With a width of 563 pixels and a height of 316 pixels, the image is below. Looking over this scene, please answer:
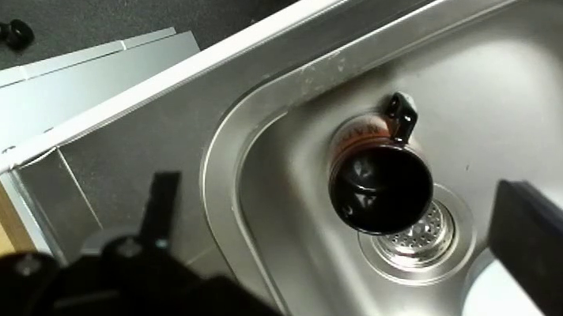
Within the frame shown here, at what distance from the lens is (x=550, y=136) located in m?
0.585

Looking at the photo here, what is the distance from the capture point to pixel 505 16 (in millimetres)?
548

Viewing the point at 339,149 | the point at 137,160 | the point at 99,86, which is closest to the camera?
the point at 137,160

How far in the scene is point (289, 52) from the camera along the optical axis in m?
0.444

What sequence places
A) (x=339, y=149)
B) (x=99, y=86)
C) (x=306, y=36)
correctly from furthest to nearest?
(x=99, y=86)
(x=339, y=149)
(x=306, y=36)

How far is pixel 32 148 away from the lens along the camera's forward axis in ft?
1.408

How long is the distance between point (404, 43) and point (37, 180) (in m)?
0.312

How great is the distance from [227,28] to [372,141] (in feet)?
3.030

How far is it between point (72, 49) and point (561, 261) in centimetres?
145.7

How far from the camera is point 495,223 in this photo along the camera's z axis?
6.56 inches

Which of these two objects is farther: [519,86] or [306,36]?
[519,86]

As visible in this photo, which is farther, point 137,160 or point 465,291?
point 465,291

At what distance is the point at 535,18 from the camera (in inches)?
21.31

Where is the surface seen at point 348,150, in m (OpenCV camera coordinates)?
(0.057, -0.007, 0.519)

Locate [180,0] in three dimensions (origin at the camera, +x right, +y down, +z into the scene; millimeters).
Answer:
(-243, -380, 1366)

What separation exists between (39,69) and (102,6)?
77.2 cm

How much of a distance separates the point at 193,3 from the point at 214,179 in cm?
98.0

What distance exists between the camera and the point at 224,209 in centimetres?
48.2

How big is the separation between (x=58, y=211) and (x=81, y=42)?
1054mm

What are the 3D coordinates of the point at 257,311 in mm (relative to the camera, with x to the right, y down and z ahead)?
(-4, 24, 92)

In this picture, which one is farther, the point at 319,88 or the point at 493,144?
the point at 493,144

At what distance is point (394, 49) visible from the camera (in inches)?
17.26

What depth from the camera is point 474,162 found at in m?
0.599
